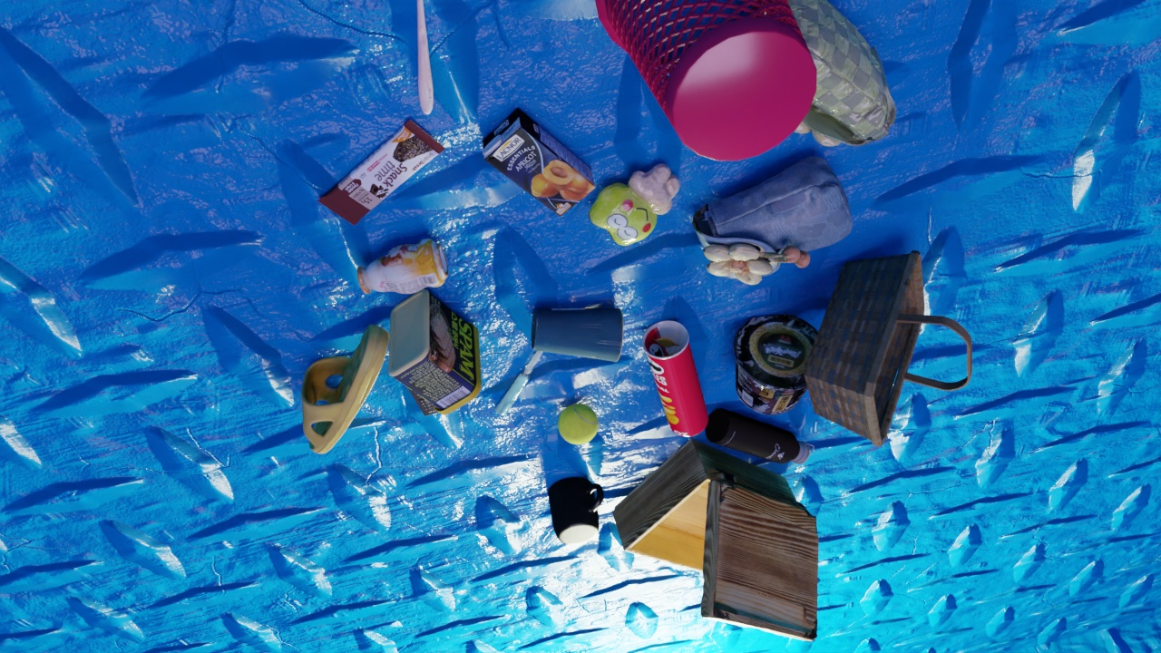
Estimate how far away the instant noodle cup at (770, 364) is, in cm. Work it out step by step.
Endpoints: (775, 314), (775, 415)
Actual size: about 15.4 cm
Apparent size = 415 - 314 = 101 px
Focal length: about 830 px
Distance = focal length * actual size / apparent size = 830 * 15.4 / 101 = 126.6 cm
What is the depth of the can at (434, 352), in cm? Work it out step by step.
Endpoints: (428, 290), (428, 415)
Actual size: about 16.6 cm
Apparent size = 415 - 290 = 125 px
Distance = focal length * actual size / apparent size = 830 * 16.6 / 125 = 110.2 cm
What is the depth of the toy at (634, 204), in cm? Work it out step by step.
Endpoints: (665, 164), (608, 232)
Actual size: about 11.1 cm
Apparent size = sqrt((665 - 608)^2 + (232 - 164)^2) = 89 px
Distance = focal length * actual size / apparent size = 830 * 11.1 / 89 = 103.5 cm
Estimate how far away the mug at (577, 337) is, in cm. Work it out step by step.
Endpoints: (532, 329), (623, 335)
Actual size: about 12.8 cm
Apparent size = sqrt((623 - 532)^2 + (335 - 329)^2) = 91 px
Distance = focal length * actual size / apparent size = 830 * 12.8 / 91 = 116.7 cm
